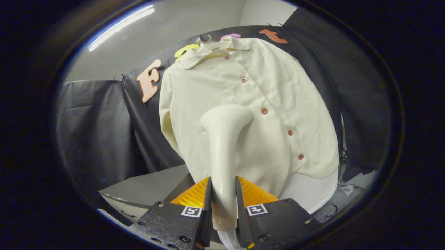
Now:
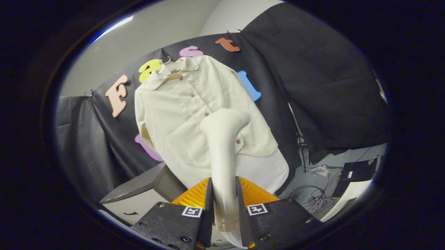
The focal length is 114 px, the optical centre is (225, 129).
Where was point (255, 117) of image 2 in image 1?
[326, 124]
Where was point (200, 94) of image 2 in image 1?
[255, 79]
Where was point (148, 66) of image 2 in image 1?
[185, 51]
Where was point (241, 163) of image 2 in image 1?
[295, 183]
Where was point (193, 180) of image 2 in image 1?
hidden
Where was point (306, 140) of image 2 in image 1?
[347, 155]
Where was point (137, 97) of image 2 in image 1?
[166, 78]
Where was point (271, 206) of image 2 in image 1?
on the gripper
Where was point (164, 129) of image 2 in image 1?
[195, 124]
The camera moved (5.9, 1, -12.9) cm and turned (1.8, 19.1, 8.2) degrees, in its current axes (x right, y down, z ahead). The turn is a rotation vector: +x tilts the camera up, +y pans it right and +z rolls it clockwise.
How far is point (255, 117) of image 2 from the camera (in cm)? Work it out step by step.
Same point in image 1: (326, 124)
Lens distortion: too large to triangulate
Depth ≈ 41.6 cm
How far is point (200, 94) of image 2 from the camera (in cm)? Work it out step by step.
Same point in image 1: (255, 79)
Lens distortion: too large to triangulate
Depth ≈ 39.4 cm
